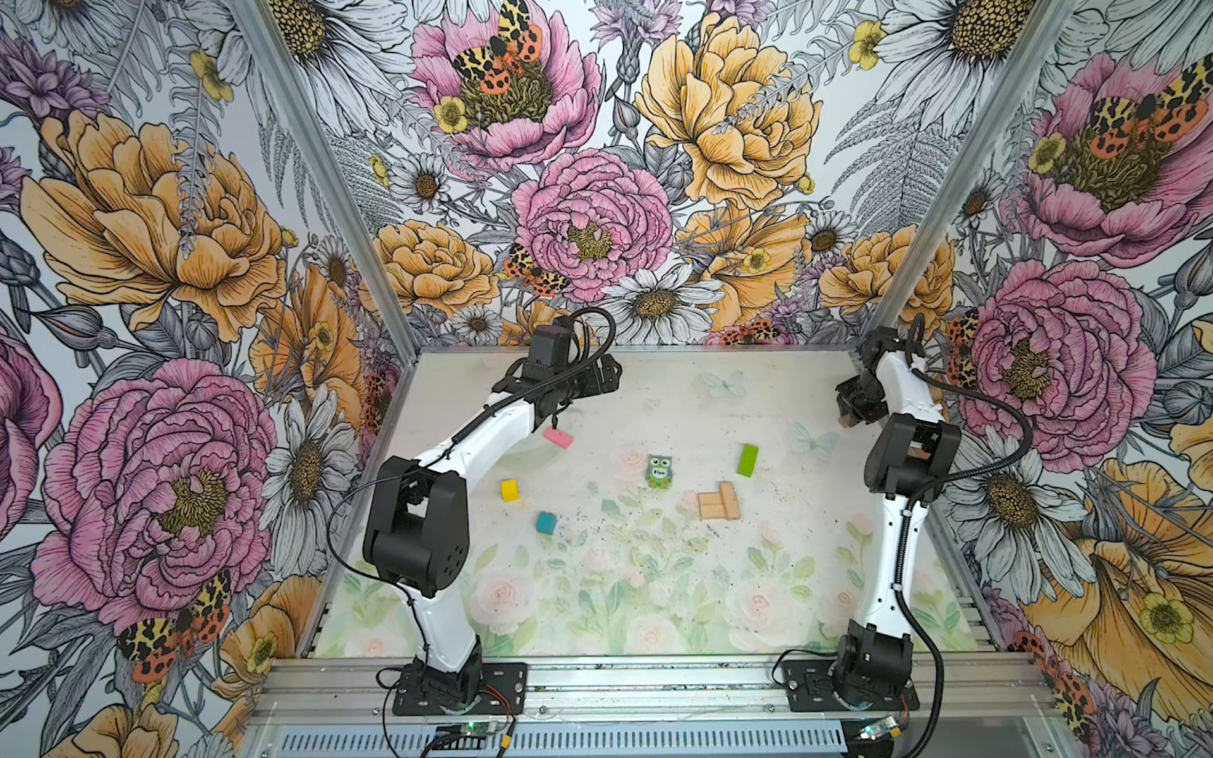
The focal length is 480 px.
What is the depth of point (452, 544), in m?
0.50
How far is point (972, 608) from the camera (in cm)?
85.6
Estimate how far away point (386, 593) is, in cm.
85.1
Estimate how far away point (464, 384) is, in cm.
117.3
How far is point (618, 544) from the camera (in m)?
0.91
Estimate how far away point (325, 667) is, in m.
0.79
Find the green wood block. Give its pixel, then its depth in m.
(748, 453), 1.015 m
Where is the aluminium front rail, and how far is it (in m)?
(570, 710), 0.743 m
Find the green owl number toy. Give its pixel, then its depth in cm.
(659, 472), 98.6 cm
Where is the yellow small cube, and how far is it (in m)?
(510, 487), 0.970 m
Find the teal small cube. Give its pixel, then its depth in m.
(546, 523), 0.934 m
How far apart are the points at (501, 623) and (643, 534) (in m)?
0.29
